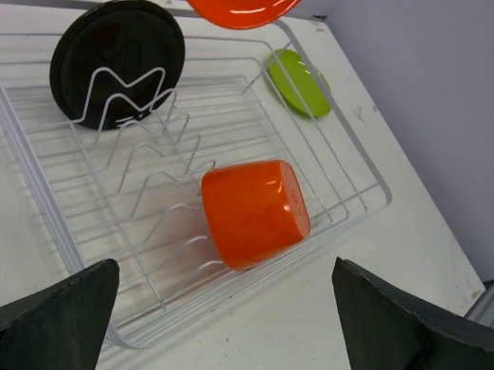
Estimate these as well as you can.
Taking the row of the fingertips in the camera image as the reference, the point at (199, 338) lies below it.
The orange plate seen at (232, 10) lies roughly 0.26 m from the fingertips.
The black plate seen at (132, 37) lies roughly 0.31 m from the fingertips.
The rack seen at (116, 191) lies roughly 0.30 m from the fingertips.
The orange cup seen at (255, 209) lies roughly 0.20 m from the fingertips.
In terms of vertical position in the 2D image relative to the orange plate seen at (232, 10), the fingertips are further down.
